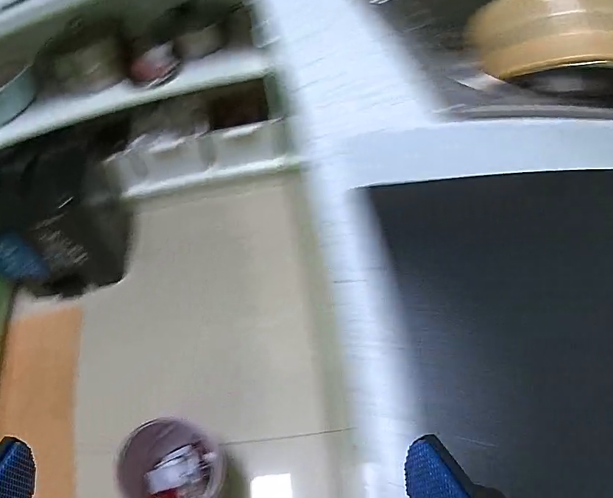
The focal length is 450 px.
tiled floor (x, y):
(x=202, y=290)
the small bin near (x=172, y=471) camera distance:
86.0cm
